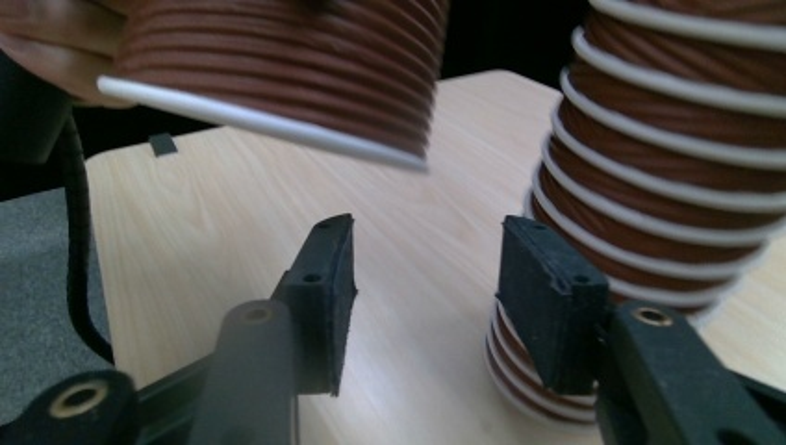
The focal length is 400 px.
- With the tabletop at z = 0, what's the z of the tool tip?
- Around 13.4 cm
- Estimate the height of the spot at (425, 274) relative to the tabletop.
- Around 0.0 cm
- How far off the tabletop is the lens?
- Around 20.8 cm
